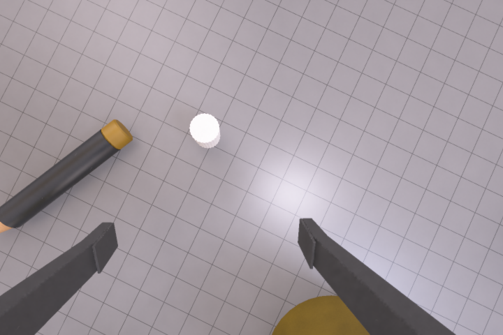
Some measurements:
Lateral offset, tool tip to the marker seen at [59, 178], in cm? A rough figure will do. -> left: 10 cm
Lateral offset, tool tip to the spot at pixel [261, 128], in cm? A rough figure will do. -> right: 4 cm
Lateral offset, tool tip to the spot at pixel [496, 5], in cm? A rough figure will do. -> right: 21 cm
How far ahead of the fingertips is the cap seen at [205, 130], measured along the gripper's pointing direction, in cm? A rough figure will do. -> 4 cm
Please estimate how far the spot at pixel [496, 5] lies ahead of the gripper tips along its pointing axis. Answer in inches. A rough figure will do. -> 4 in
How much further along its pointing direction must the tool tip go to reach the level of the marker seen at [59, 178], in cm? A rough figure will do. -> 4 cm
